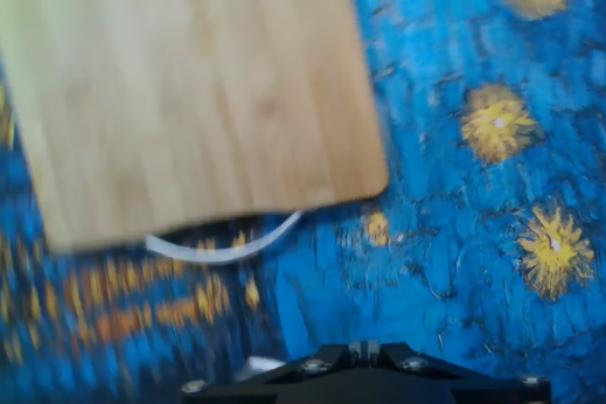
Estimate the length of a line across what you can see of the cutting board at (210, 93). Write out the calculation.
Real span ≈ 23.5 cm
Edge pixels: (19, 130), (365, 64)
Span in pixels = √((365 - 19)² + (130 - 64)²) = 352 px
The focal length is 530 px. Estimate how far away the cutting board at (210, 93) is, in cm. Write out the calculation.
Distance = focal length × real span / span in pixels = 530 × 23.5 / 352 = 35.4 cm
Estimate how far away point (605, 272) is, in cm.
35.9
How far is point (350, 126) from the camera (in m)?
0.343
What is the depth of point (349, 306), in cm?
36.7
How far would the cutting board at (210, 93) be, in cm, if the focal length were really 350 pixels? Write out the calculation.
Distance = focal length × real span / span in pixels = 350 × 23.5 / 352 = 23.4 cm
